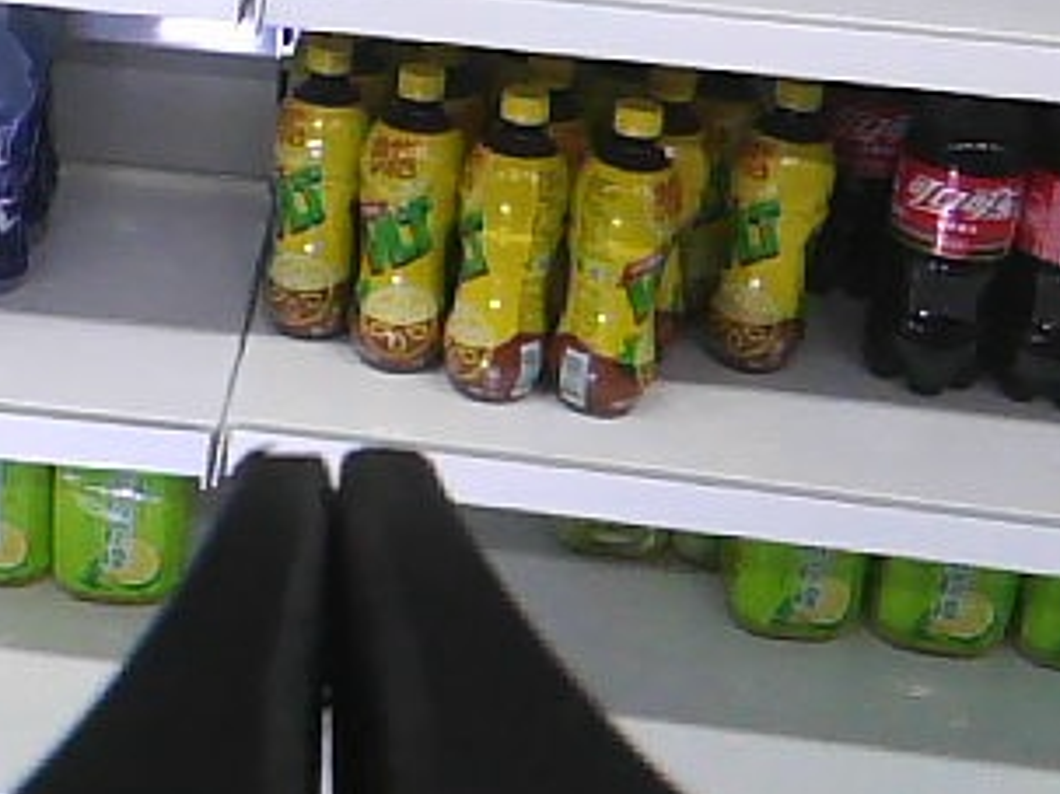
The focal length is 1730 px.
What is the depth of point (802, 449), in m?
1.089
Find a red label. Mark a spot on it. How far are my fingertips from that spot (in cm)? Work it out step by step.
Where the fingertips would meet: pixel (327, 579), depth ≈ 12.0 cm
Red label: pixel (956, 215), depth ≈ 105.2 cm
Forward = object depth − fingertip depth = 105.2 − 12.0 = 93.2 cm
Right of the fingertips ≈ 38.2 cm
Down from the fingertips ≈ 1.1 cm
Total distance = √(forward² + right² + down²) = √(93.2² + 38.2² + 1.1²) = 100.7 cm
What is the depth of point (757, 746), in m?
1.205
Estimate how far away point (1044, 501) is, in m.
1.063
